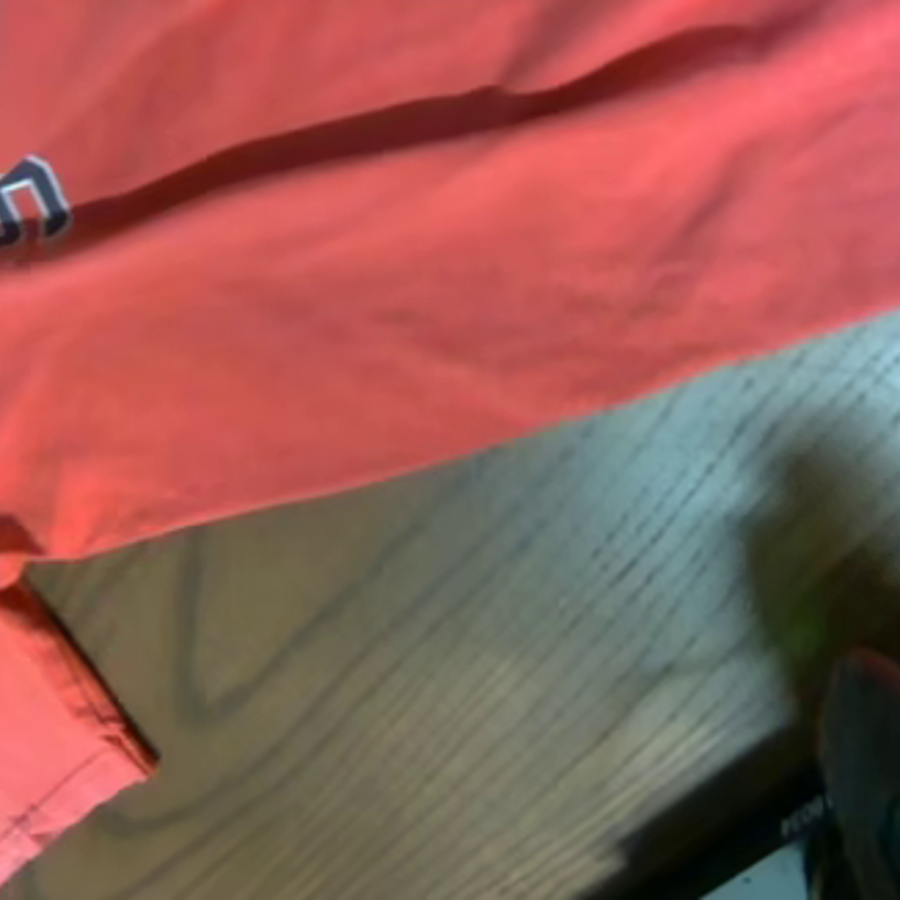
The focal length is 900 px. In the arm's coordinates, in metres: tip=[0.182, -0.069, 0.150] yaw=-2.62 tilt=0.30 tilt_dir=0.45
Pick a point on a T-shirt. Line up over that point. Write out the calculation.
T-shirt: at (177, 210)
Going straight down, the gripper lands at: (560, 301)
Offset right in the image ~ -0.112 m
Offset up in the image ~ 0.017 m
Image right, in the arm's axes = (cos(yaw), sin(yaw)) = (cos(-2.62), sin(-2.62)) = (-0.867, -0.498)
Image up, in the arm's axes = (-sin(yaw), cos(yaw)) = (0.498, -0.867)
Move = offset right * image right + offset up * image up = -0.112 * (-0.867, -0.498) + 0.017 * (0.498, -0.867) = (0.106, 0.041) m
New position = tip + move = (0.182, -0.069) + (0.106, 0.041) = (0.288, -0.028) m
Length of the move = sqrt(0.106**2 + 0.041**2) = 0.114 m
Lined up before the move (within 0.02 m)? 0.114 >= 0.02, so no
